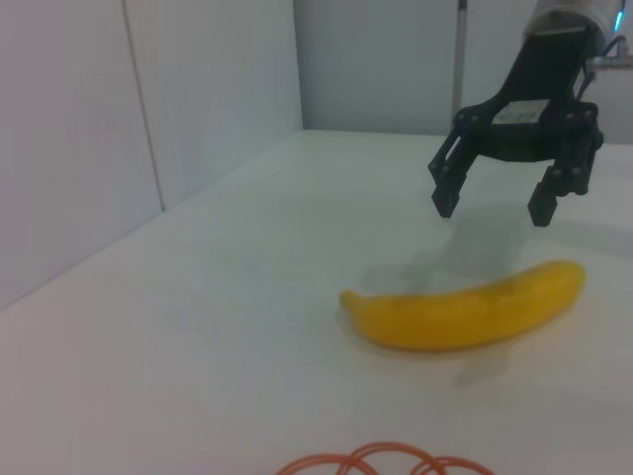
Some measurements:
Prompt: Find the distance between the point at (147, 257) and the camera. Give it in metres. A rough figure will do.
Response: 0.56 m

Prompt: What is the depth value of the banana seen at (466, 312)? Give it in metres. A rough figure will do.
Response: 0.39 m

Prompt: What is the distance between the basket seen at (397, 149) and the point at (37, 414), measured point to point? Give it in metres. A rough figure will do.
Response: I'd need a view that shows the basket, and this one doesn't.

